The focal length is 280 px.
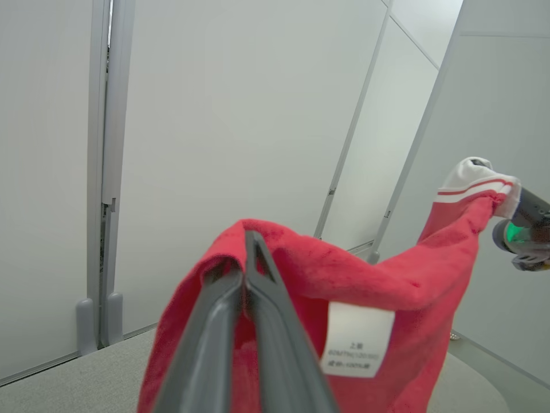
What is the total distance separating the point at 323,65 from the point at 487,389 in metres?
0.93

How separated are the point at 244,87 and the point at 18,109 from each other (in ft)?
1.64

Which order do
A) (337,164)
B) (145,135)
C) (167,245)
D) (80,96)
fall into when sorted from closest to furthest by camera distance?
(80,96)
(145,135)
(167,245)
(337,164)

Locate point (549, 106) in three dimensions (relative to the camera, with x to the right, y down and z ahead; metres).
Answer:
(0.768, -0.280, 0.816)

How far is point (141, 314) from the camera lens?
80.0cm

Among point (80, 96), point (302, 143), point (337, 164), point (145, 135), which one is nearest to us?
point (80, 96)

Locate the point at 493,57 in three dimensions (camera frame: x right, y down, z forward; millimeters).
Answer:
(684, -468, 905)

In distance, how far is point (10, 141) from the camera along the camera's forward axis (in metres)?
0.42

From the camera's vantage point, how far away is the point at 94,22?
44.0 cm

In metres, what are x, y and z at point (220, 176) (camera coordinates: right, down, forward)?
(-0.159, -0.088, 0.806)

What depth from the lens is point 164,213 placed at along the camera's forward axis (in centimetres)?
71.5

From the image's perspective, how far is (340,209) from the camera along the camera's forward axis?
4.918ft

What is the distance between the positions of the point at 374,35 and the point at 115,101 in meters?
1.00

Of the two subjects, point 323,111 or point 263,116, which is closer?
point 263,116

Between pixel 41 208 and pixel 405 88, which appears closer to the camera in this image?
pixel 41 208

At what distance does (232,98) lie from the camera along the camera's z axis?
2.378 ft

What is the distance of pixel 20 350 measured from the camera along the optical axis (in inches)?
22.53

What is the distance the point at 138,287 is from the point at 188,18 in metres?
0.68

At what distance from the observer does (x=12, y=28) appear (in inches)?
14.38

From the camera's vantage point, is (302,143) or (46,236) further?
(302,143)

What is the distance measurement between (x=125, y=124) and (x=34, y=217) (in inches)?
9.92

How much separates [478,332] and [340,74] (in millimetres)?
999

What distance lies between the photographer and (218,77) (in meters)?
0.67
